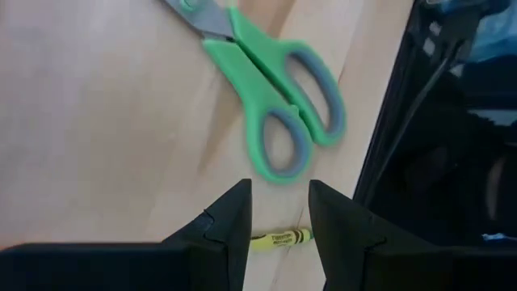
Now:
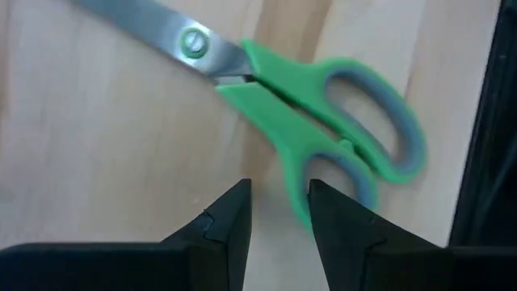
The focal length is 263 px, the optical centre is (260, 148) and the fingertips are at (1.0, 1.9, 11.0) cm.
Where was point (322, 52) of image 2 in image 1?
[285, 35]
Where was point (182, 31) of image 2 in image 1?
out of view
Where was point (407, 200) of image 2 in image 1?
[329, 162]
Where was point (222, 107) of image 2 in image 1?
[204, 61]
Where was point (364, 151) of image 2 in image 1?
[306, 116]
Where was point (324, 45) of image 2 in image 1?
[286, 31]
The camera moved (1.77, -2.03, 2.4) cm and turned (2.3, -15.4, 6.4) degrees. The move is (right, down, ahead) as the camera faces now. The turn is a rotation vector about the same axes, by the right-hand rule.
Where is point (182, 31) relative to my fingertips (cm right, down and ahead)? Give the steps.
Same point in image 1: out of view, so can't triangulate
Depth ≈ 11.0 cm
Right of the camera = (x - centre x) * depth / focal length = (182 - 260) * 11.0 / 263 = -3.3 cm
Down from the camera = (y - centre y) * depth / focal length = (31 - 148) * 11.0 / 263 = -4.9 cm
From the fingertips = (right, down, depth) - fingertips = (-3.3, -4.9, 11.0) - (1.0, 1.9, 11.0) = (-4.3, -6.8, 0.0) cm
Would the fingertips close on that exact spot? no
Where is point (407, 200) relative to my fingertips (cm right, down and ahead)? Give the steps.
Same point in image 1: (329, 162)
Lens distortion: small
Corrected for the turn = (329, 162) rotated by (-2.3, 15.4, -6.4) degrees = (415, 162)
Shift in y = 162 - 200 = -38 px
Pixels from centre = 162 - 148 = 14 px
Depth = (focal length * move down - pixels from centre * move ahead) / shift = (263 * (-2.03) - 14 * 2.4) / (-38) = (-533.89 - 33.6) / (-38) = -567.49 / (-38) = 14.9 cm
Right of the camera = (x - centre x) * depth / focal length = (407 - 260) * 14.9 / 263 = 8.3 cm
Down from the camera = (y - centre y) * depth / focal length = (200 - 148) * 14.9 / 263 = 2.9 cm
From the fingertips = (right, down, depth) - fingertips = (8.3, 2.9, 14.9) - (1.0, 1.9, 11.0) = (7.3, 1.0, 3.9) cm
Would the fingertips close on that exact spot? no
